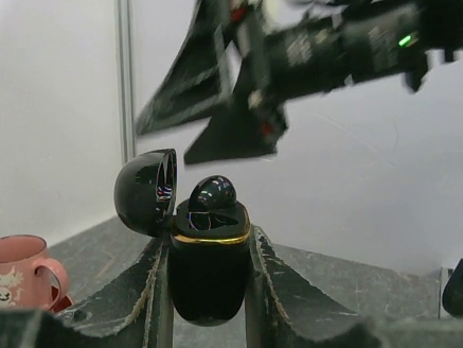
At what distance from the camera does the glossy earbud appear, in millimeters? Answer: 131 millimetres
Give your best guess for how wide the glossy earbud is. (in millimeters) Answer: 14 millimetres
